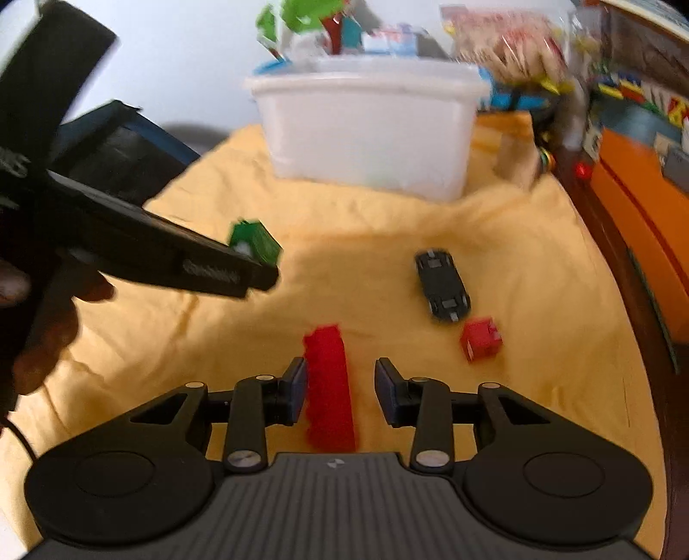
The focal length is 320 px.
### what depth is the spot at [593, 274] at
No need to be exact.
23 cm.

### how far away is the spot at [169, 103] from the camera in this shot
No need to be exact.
80 cm.

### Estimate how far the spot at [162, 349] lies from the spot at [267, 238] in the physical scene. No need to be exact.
12 cm.

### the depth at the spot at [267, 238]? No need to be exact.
21 cm.

